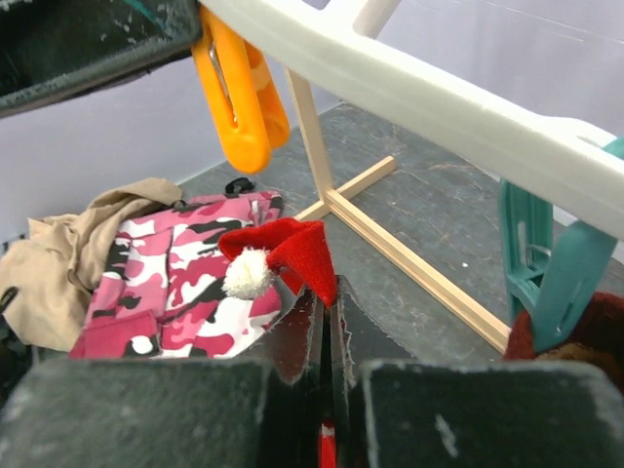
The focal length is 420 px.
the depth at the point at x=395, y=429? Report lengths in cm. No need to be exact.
3
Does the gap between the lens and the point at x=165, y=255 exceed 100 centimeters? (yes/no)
no
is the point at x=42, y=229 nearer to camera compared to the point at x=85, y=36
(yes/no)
no
